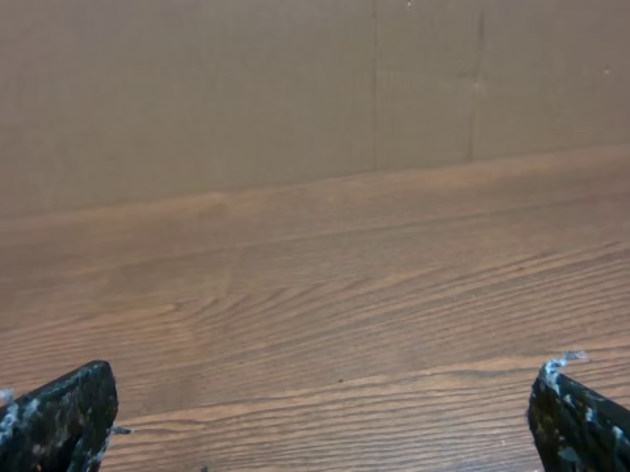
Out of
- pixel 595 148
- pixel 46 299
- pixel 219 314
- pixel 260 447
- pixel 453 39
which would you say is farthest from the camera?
pixel 595 148

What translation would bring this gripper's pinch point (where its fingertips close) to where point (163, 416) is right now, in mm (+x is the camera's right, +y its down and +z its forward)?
(-105, 89, 197)

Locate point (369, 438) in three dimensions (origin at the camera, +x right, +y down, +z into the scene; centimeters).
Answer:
(3.4, 12.6, 26.3)

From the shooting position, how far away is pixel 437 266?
1.345 feet

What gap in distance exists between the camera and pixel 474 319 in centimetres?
34.4

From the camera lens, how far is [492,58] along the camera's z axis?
571mm

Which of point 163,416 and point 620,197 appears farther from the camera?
point 620,197

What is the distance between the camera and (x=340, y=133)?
594mm

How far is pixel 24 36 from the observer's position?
499 mm

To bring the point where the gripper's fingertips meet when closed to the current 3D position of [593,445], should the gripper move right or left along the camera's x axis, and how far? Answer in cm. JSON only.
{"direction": "right", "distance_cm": 4.7}

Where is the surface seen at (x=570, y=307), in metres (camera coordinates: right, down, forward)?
(0.212, 0.059, 0.344)

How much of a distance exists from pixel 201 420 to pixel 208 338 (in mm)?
79

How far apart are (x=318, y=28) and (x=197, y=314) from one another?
37.6 cm

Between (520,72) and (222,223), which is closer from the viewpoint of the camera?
(222,223)

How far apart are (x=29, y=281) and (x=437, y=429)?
431 mm

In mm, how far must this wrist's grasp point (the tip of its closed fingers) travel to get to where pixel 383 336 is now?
252

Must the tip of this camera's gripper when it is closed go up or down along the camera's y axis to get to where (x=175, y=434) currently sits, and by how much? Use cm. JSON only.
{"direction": "down", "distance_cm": 9.5}

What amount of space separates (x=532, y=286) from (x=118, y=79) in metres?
0.521

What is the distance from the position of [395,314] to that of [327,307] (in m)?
0.060

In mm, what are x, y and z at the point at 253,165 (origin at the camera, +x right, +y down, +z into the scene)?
(-85, -98, 600)

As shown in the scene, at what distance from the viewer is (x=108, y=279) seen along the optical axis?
444 mm

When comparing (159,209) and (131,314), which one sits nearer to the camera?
(131,314)

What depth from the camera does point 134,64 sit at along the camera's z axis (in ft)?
1.725

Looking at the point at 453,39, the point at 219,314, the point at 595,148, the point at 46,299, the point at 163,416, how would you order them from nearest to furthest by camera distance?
the point at 163,416 < the point at 219,314 < the point at 46,299 < the point at 453,39 < the point at 595,148

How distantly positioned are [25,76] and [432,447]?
1.934 ft

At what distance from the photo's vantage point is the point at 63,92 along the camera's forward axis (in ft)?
1.744

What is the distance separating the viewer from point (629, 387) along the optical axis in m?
0.275
